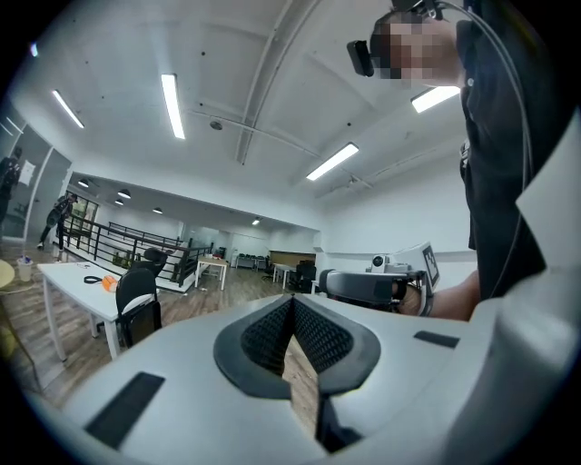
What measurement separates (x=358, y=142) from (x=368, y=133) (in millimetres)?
262

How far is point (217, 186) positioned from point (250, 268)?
15.233 ft

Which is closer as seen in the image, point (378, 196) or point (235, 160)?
point (378, 196)

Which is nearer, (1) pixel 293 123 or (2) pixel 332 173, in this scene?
(1) pixel 293 123

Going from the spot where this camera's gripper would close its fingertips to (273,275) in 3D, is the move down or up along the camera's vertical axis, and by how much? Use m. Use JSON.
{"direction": "down", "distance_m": 2.049}

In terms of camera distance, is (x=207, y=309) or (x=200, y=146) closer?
(x=207, y=309)

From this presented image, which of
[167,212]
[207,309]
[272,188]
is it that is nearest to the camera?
[207,309]

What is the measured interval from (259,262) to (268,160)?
195.97 inches

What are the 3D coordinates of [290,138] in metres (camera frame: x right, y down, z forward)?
(0.009, -1.740, 2.402)

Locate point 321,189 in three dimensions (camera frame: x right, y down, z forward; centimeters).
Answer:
(95.9, -113.1, 393.0)

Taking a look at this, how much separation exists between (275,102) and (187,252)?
11.189 ft

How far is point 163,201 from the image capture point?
14.838 feet

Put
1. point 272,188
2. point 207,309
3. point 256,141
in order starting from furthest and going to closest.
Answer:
point 272,188
point 256,141
point 207,309

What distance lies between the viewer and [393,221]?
2.332 meters

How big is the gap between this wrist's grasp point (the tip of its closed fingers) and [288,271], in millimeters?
4840

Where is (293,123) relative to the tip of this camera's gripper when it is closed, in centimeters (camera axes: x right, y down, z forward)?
(6.4, -188.0, 196.8)

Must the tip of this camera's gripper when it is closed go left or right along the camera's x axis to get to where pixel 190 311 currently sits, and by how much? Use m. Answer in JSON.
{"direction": "left", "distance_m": 1.683}

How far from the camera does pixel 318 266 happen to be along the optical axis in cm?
401.6

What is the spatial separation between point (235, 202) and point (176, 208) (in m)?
3.838

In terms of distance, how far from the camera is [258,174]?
11.458 ft

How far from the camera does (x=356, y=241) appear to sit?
3.058m

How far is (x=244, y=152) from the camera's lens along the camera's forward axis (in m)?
2.824

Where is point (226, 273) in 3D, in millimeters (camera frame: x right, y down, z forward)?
(-2717, 2012, 5412)

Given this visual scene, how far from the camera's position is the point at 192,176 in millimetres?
2746

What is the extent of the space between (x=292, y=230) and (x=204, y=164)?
13.644 feet

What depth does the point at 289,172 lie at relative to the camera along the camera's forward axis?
348.7 cm

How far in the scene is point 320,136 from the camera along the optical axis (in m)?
2.252
